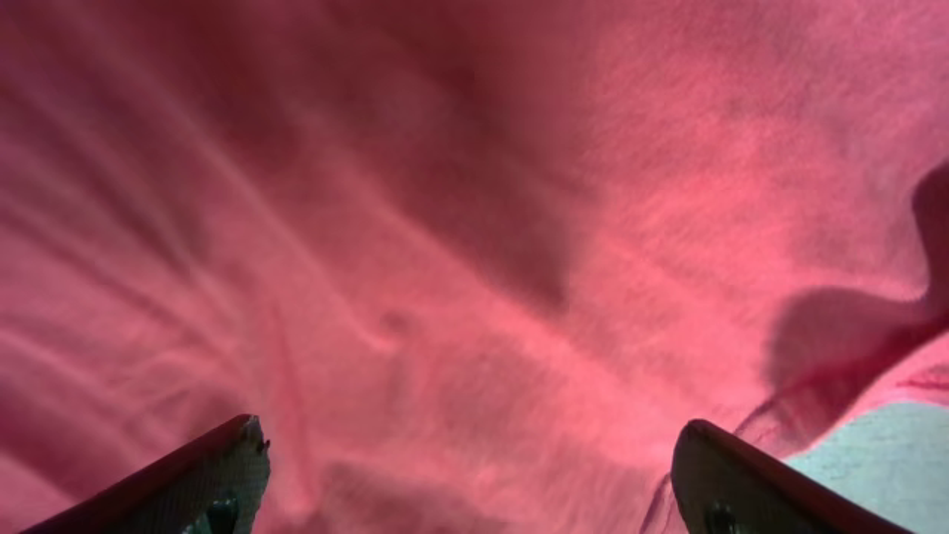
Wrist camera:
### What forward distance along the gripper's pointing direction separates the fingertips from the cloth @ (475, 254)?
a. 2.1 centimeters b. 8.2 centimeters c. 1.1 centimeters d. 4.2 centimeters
d. 4.2 centimeters

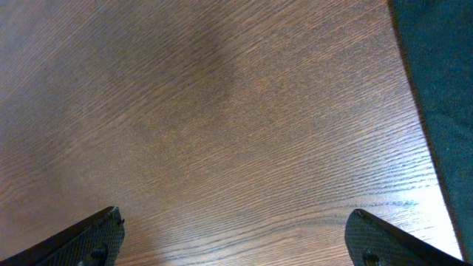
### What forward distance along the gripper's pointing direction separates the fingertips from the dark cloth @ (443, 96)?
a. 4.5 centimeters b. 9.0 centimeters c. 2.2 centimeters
b. 9.0 centimeters

